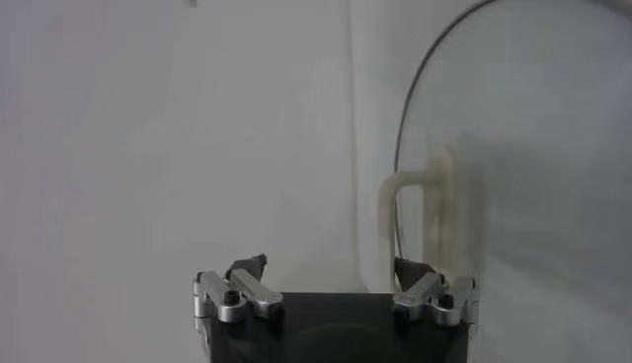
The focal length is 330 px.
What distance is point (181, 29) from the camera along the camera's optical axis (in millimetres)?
462

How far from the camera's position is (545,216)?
0.547 ft

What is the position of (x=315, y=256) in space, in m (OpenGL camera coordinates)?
(-0.004, -0.132, -0.580)

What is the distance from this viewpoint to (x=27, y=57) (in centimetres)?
44.6

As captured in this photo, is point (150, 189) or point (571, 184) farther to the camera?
point (150, 189)

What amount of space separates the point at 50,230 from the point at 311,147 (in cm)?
43.3

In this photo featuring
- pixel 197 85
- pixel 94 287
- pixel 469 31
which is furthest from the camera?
pixel 94 287

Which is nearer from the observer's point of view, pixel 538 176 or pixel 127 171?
pixel 538 176

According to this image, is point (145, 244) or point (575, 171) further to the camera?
point (145, 244)

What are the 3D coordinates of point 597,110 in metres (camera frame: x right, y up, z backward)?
(0.118, 0.030, -0.135)

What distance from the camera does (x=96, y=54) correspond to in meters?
0.455

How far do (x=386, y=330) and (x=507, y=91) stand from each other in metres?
0.147

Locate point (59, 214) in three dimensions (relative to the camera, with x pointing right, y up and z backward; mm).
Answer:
(-405, -50, -505)

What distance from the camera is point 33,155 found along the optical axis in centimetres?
47.5

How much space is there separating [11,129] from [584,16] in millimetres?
642

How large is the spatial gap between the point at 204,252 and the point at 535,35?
0.532m

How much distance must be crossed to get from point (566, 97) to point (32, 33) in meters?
0.606

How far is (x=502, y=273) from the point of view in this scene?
20.2cm

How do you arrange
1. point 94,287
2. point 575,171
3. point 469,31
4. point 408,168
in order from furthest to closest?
point 94,287
point 408,168
point 469,31
point 575,171

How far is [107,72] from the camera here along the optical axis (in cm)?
46.2

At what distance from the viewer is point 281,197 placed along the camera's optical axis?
0.547 m

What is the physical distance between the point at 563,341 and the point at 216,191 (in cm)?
47.5

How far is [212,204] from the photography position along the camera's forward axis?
53.7cm
